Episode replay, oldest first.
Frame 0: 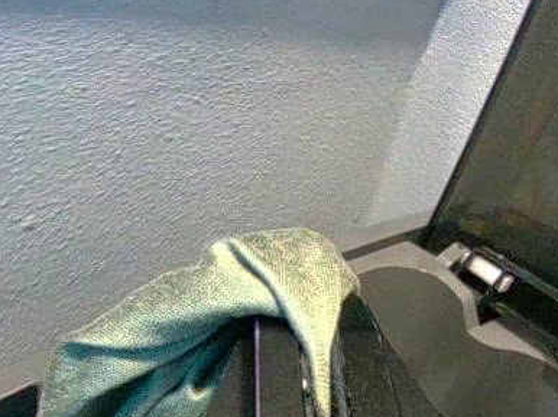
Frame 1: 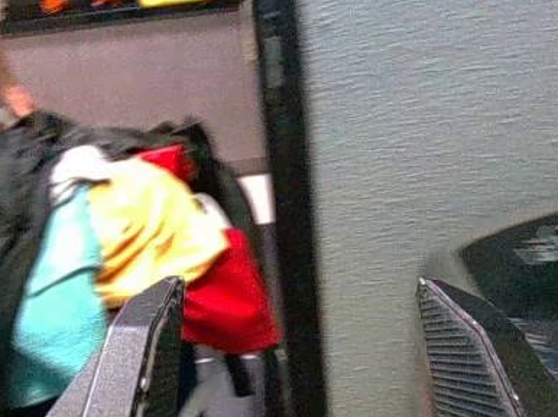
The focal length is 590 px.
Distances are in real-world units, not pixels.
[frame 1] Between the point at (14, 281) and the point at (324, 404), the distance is 31.3 centimeters.
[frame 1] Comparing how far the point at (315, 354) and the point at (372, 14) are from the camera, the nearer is the point at (372, 14).
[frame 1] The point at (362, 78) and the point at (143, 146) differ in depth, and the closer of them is the point at (362, 78).
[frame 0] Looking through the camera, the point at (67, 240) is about 44.4 centimeters away.
